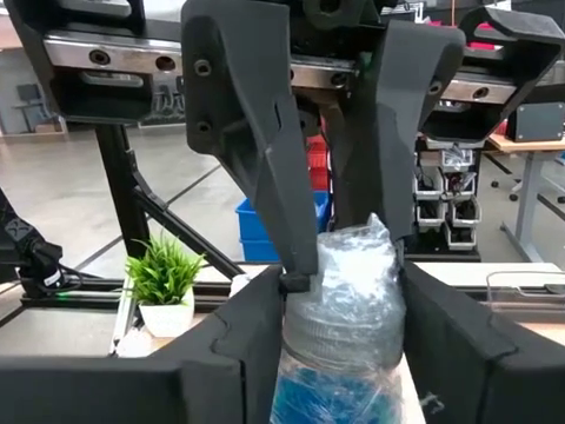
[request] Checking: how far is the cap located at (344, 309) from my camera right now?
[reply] 8.7 centimeters
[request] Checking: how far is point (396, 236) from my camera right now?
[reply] 10.2 centimeters
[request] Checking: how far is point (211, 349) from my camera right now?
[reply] 6.0 centimeters
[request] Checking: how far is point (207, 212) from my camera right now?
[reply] 328.6 centimeters
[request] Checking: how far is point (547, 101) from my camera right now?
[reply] 181.5 centimeters
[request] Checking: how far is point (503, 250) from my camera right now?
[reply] 234.9 centimeters
